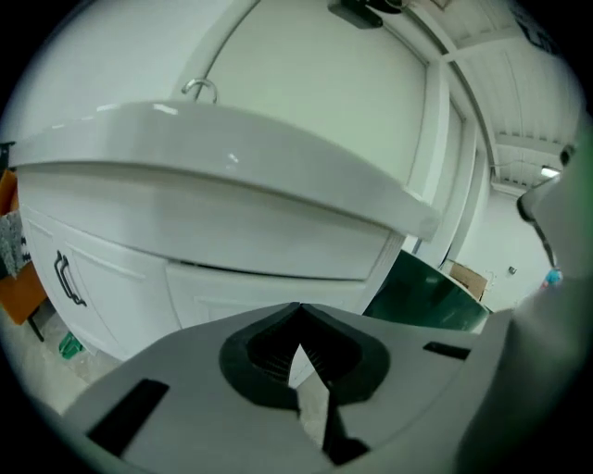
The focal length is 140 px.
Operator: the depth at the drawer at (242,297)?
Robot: ~17.0 cm
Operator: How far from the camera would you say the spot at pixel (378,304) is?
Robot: ~62.3 cm
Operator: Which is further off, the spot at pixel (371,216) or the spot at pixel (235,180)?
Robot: the spot at pixel (371,216)
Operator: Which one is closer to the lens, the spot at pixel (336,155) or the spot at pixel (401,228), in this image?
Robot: the spot at pixel (336,155)
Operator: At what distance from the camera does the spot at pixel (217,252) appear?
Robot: ~14.3 cm
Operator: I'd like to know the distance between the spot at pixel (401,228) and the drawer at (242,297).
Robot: ~22.6 cm
